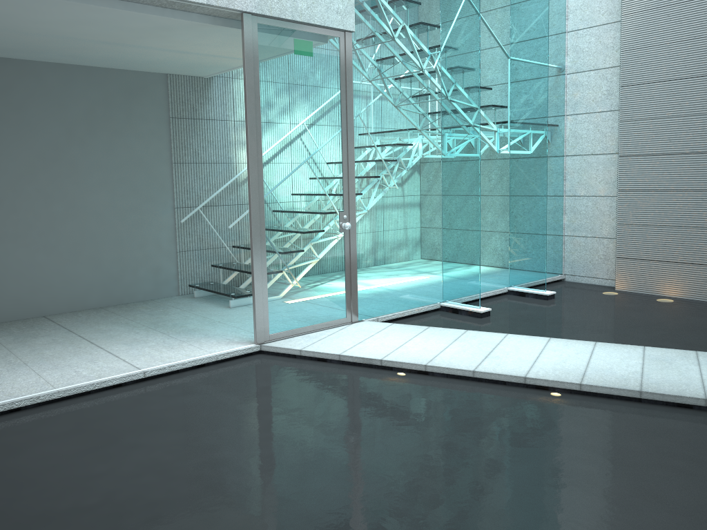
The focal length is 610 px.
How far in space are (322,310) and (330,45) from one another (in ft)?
5.91

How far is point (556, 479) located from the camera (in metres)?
2.21

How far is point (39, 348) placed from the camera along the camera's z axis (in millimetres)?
3933

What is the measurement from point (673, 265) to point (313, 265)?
326 cm

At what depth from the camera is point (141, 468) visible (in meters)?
2.37

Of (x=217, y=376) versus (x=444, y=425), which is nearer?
(x=444, y=425)

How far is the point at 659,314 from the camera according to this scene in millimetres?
4723

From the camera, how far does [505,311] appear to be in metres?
4.94

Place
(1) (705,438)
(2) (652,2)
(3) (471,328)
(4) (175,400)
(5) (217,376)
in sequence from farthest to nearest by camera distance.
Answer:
(2) (652,2)
(3) (471,328)
(5) (217,376)
(4) (175,400)
(1) (705,438)

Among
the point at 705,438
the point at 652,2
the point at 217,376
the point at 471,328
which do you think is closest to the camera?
the point at 705,438

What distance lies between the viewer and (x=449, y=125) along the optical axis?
4851mm

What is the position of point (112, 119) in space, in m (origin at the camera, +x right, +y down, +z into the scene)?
(-2.03, -1.05, 5.15)

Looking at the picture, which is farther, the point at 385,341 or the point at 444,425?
the point at 385,341

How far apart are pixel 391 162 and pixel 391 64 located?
0.72 m

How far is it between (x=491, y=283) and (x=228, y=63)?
9.71 ft

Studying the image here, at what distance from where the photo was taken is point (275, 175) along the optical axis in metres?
3.91

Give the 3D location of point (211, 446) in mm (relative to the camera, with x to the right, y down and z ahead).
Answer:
(-592, 845, 2553)

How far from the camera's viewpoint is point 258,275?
386cm

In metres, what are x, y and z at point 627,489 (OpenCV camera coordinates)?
(0.95, 0.85, 2.13)

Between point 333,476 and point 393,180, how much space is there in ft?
8.90

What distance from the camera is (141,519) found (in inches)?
78.9

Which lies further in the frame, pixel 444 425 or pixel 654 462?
pixel 444 425

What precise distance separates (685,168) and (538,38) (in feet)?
5.44
